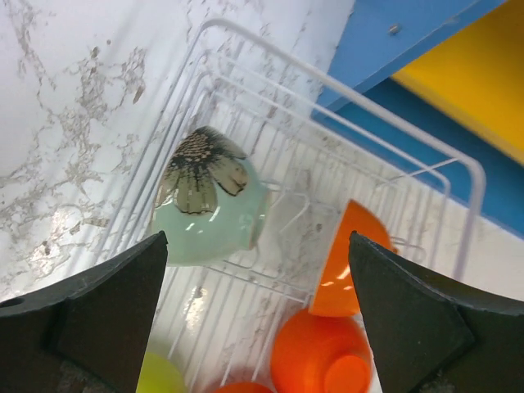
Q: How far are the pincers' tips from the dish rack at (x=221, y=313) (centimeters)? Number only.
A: 22.0
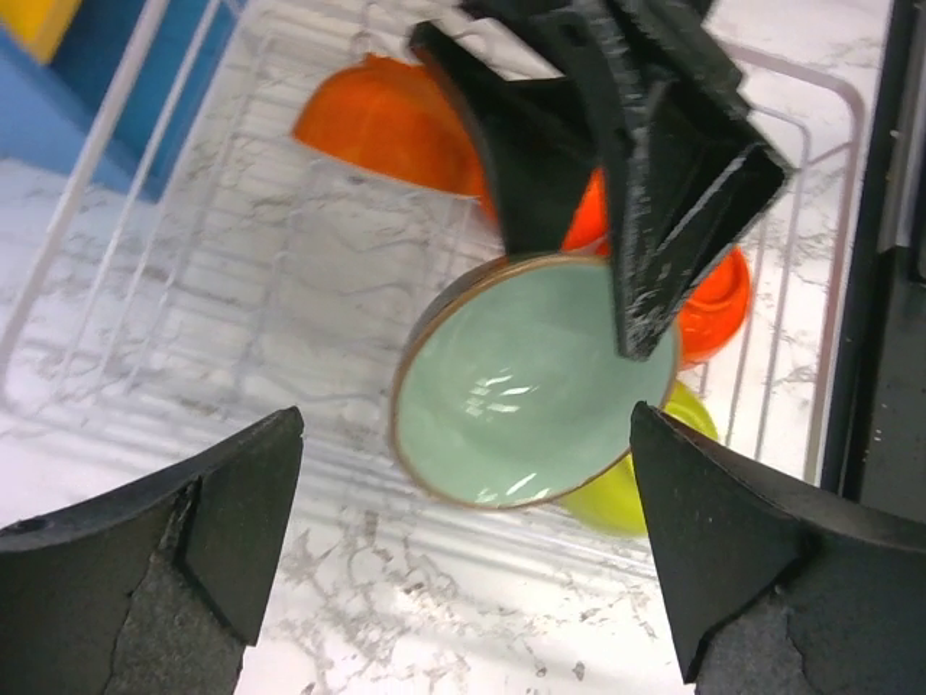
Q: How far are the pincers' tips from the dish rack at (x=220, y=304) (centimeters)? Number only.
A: 29.3
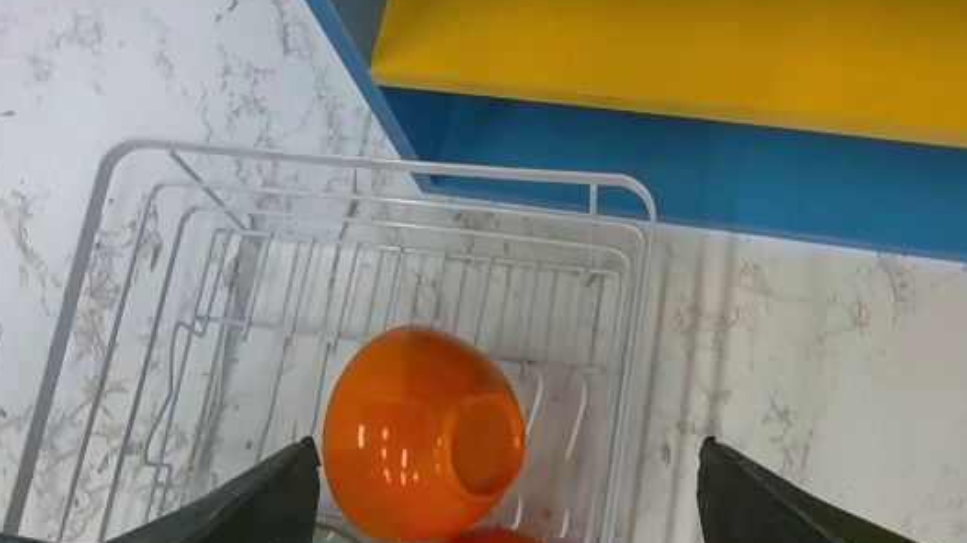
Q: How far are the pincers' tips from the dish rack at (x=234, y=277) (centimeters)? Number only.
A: 40.8
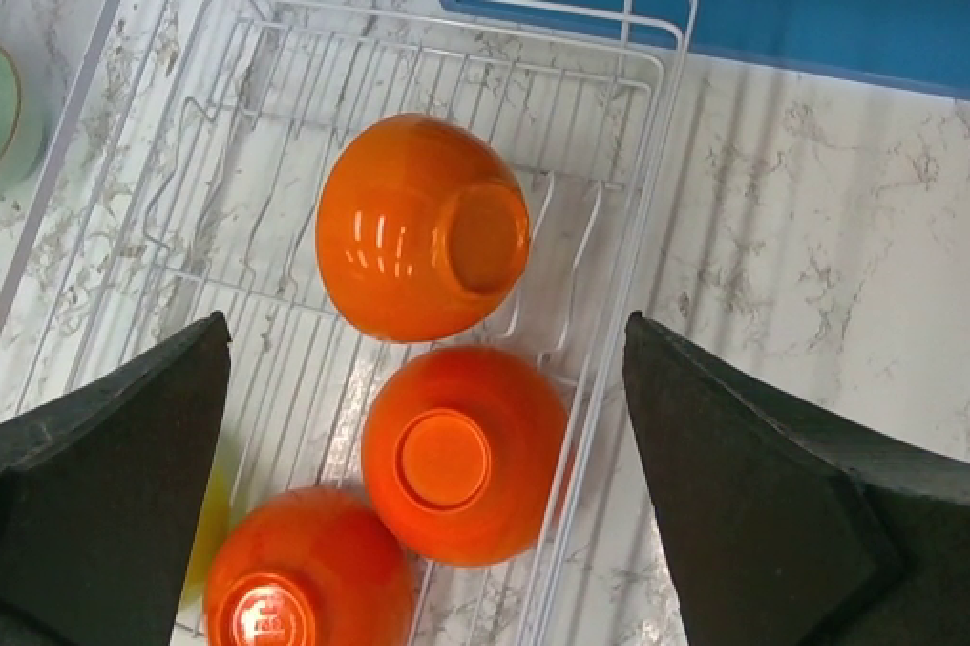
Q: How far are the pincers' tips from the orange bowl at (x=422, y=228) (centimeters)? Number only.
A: 18.1
